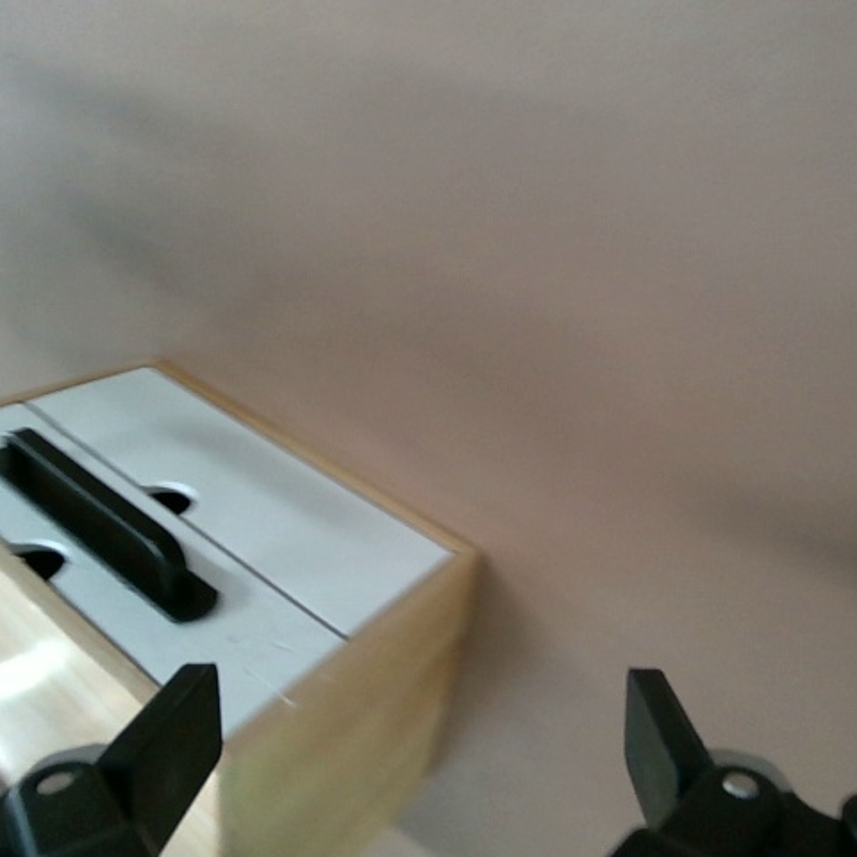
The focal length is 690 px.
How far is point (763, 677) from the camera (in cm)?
36.0
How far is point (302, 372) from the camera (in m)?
0.48
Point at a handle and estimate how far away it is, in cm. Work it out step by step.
Location: (116, 531)
Edges: (87, 546), (125, 500)
Span in pixels = √((125 − 87)² + (546 − 500)²) = 60 px
True span ≈ 3.3 cm
Distance = focal length × true span ÷ span in pixels = 690 × 3.3 ÷ 60 = 38.0 cm
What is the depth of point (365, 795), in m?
0.46
